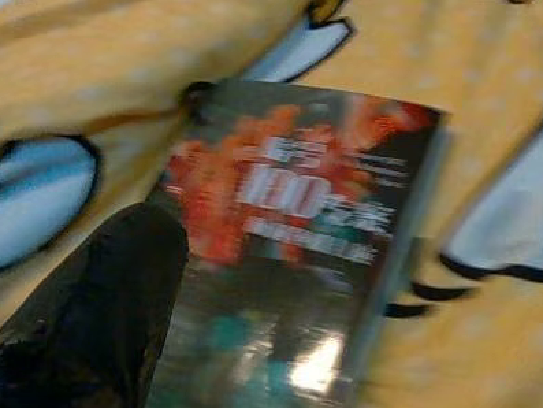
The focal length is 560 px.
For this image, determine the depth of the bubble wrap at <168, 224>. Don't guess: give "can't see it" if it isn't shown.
can't see it

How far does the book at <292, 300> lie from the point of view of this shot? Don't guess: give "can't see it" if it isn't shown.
about 23.9 cm

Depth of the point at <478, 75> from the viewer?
about 29.1 cm

